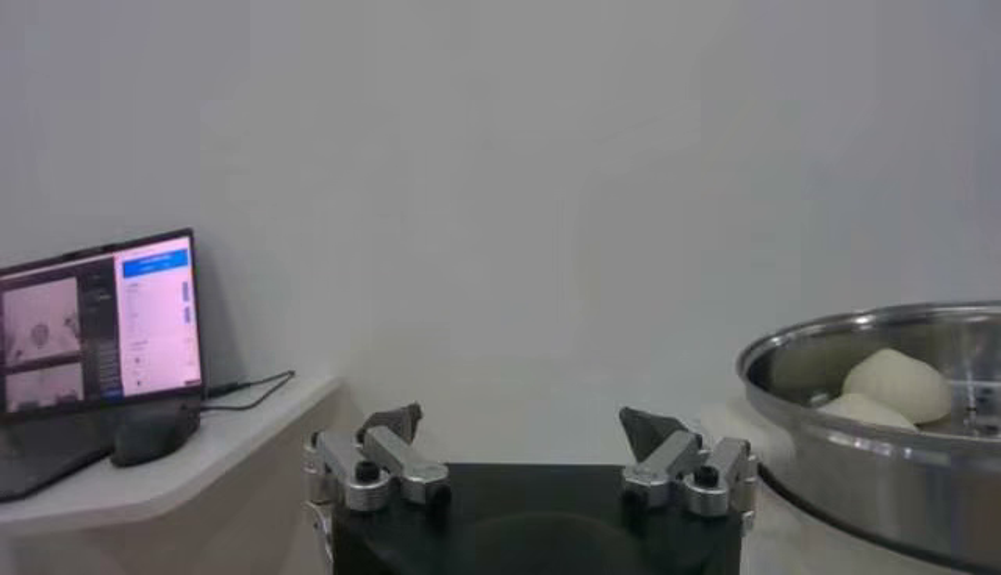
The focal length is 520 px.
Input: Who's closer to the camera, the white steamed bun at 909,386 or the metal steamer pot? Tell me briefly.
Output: The metal steamer pot is closer to the camera.
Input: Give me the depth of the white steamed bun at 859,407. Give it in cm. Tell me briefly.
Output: Depth: 38.0 centimetres.
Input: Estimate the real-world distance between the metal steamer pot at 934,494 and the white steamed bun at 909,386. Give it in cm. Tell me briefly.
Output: I'd say 18.2 centimetres.
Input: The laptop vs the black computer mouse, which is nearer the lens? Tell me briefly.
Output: The black computer mouse, by the look of it.
